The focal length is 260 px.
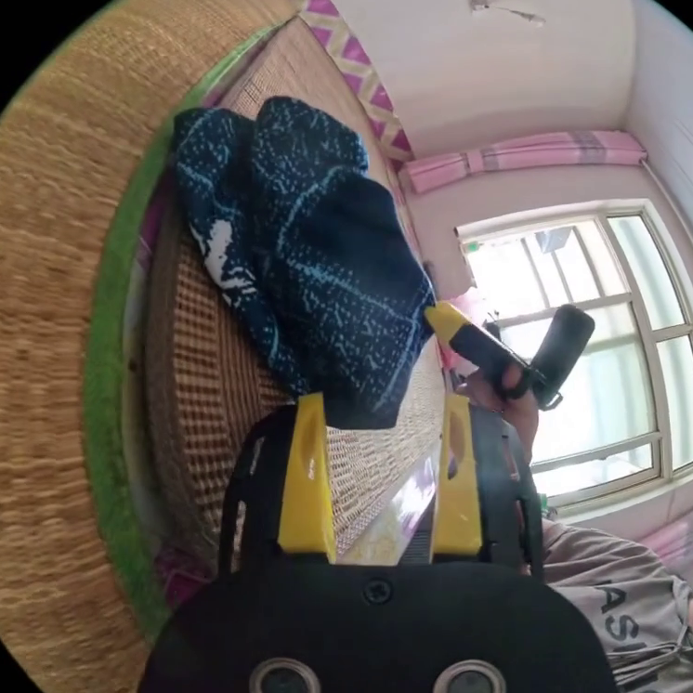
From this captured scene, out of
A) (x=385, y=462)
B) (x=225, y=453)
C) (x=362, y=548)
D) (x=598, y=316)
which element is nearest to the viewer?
(x=225, y=453)

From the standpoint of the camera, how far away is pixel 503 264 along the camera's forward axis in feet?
5.568

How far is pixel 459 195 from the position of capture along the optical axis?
173.4 centimetres

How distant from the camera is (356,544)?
0.196 meters

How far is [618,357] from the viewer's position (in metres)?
1.183

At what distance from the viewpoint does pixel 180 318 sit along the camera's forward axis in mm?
118

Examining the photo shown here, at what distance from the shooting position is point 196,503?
0.093 metres

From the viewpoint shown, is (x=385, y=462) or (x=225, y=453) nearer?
(x=225, y=453)

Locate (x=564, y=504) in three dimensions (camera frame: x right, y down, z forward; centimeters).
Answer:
(147.8, 104.8, 114.4)

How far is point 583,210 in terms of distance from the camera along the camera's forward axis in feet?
4.405

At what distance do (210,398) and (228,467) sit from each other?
0.035 meters

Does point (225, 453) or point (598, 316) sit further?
point (598, 316)

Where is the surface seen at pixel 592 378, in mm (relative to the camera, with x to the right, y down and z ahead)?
(1680, 152, 1272)

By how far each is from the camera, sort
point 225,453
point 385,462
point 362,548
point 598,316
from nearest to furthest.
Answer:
point 225,453 → point 362,548 → point 385,462 → point 598,316

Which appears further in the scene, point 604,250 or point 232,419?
point 604,250

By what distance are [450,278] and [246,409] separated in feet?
5.852

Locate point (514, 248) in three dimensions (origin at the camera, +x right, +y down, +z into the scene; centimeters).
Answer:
(124.0, -80.6, 168.3)

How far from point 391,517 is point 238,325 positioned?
28.7 cm

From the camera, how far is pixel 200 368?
12.1 cm

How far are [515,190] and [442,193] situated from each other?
56.4 centimetres

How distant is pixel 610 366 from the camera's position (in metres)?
1.207

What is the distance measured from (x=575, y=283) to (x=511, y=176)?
3.198 ft

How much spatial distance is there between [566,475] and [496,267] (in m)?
1.614
